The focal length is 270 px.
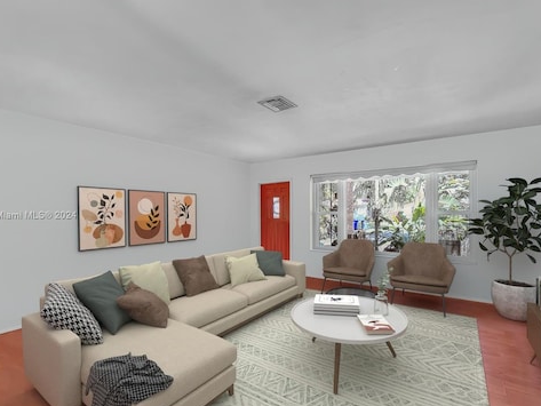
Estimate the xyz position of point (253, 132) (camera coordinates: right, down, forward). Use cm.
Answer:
(-21, -99, 396)

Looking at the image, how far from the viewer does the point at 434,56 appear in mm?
1982

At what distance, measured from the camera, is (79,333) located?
1.96 metres

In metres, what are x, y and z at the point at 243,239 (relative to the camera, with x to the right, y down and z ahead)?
(-0.57, 0.85, 6.24)

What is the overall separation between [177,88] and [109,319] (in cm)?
207

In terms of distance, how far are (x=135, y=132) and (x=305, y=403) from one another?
3.95m

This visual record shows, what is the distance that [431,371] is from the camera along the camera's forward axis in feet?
6.94

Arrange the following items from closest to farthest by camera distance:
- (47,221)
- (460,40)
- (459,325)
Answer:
(460,40) → (459,325) → (47,221)

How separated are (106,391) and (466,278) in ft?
14.8

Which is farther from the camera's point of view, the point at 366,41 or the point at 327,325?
the point at 327,325

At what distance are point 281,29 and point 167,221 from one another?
3.76m

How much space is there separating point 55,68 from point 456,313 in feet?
16.2

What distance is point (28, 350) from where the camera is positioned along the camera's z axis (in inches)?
83.5

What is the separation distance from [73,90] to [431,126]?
4073 mm

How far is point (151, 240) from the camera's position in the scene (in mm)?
4539

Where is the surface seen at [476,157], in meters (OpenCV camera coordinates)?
(3.07, -0.67, 3.77)

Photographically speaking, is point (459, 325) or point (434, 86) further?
point (459, 325)

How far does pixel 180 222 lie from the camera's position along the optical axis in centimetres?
494

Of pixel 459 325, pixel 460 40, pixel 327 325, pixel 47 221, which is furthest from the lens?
pixel 47 221

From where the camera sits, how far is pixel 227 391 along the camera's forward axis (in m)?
2.01

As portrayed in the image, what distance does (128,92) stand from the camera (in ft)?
9.21

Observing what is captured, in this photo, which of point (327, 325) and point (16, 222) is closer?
point (327, 325)

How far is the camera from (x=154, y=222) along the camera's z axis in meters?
4.59
